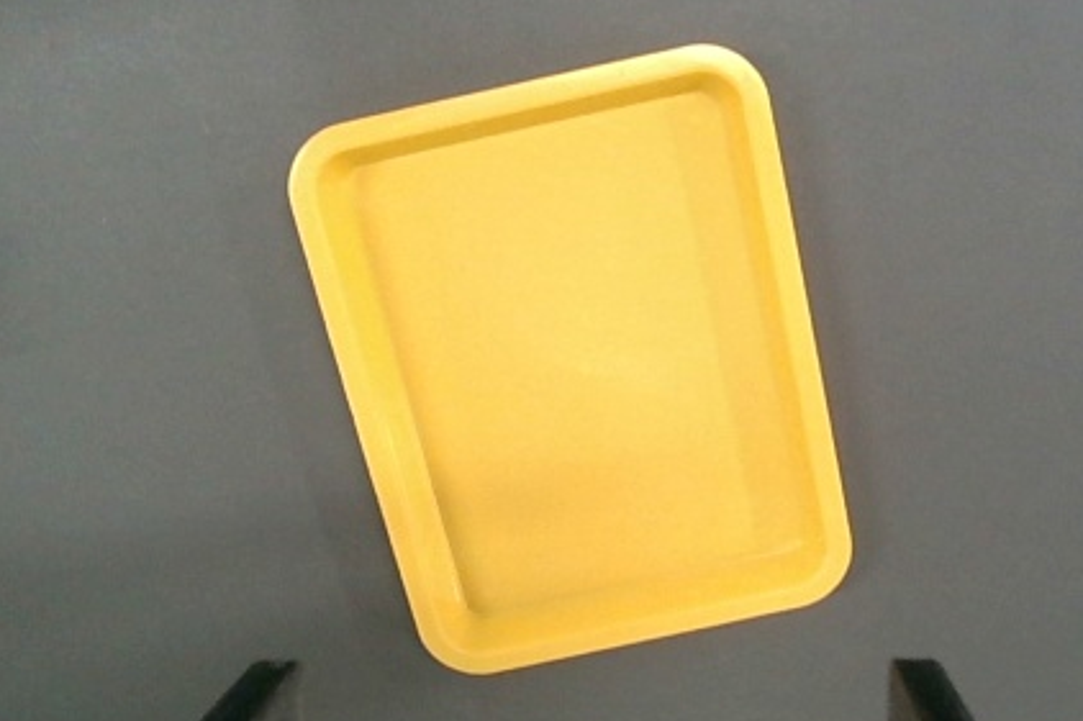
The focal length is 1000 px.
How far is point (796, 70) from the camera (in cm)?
56.0
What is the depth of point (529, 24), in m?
0.55
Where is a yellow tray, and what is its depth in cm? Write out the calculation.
Position in the image: (563, 355)
Edges: (516, 86), (638, 642)
Span in the image = sqrt((638 - 516)**2 + (642 - 86)**2) = 569 px
Real span ~ 33.5 cm
Depth = focal length * real span / span in the image = 1000 * 33.5 / 569 = 58.9 cm
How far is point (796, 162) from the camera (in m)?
0.57
